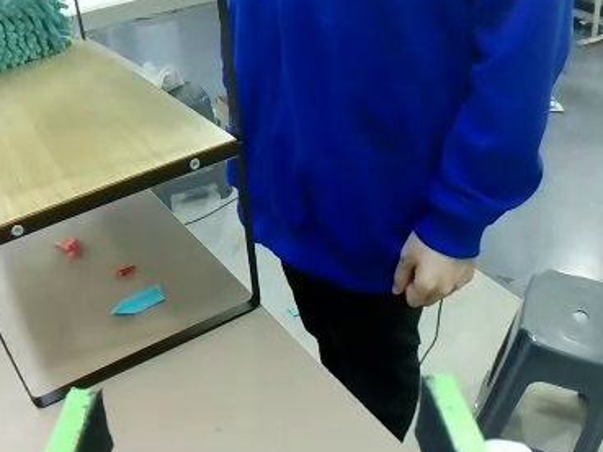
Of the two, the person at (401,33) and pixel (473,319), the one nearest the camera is the person at (401,33).
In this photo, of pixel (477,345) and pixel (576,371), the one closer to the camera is pixel (576,371).
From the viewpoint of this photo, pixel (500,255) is 6.1 ft away.
